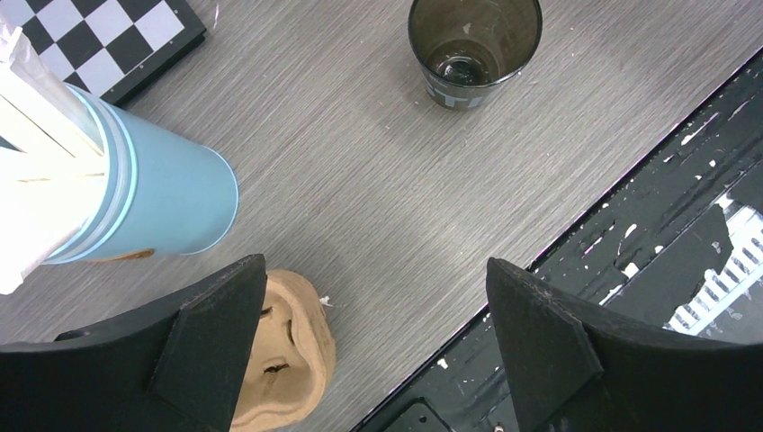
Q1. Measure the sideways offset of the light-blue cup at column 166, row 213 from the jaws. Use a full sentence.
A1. With respect to the gripper tips, the lateral displacement of the light-blue cup at column 166, row 213 is 14.5cm left.

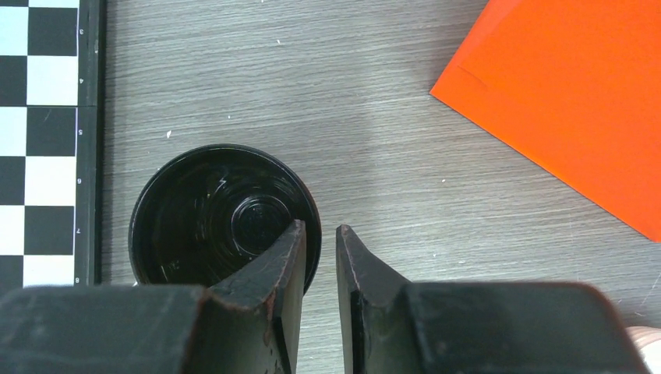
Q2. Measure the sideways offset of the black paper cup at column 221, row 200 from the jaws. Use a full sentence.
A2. With respect to the gripper tips, the lateral displacement of the black paper cup at column 221, row 200 is 5.7cm left.

